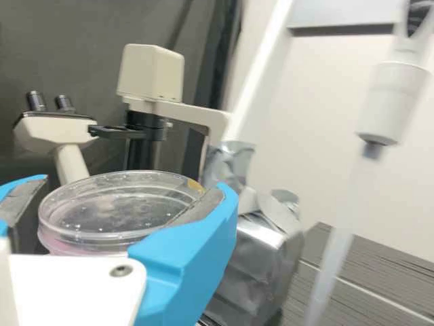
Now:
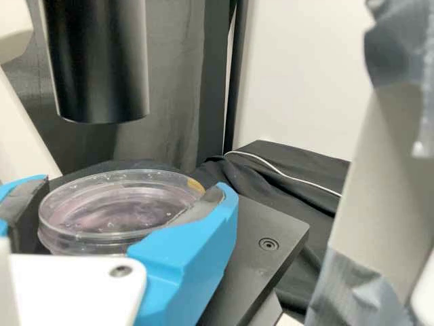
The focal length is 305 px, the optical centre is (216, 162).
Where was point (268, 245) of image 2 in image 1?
hidden
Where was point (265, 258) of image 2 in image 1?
hidden
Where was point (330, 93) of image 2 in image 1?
[272, 178]
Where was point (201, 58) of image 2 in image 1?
[185, 144]
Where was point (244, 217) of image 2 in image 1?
hidden
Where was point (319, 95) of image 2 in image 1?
[265, 178]
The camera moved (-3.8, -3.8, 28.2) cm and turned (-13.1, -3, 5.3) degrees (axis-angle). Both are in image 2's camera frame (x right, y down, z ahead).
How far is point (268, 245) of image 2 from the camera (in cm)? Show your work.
Same point in image 1: hidden, so can't triangulate
Depth ≈ 17.9 cm
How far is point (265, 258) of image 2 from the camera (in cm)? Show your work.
Same point in image 1: hidden, so can't triangulate
Depth ≈ 16.9 cm
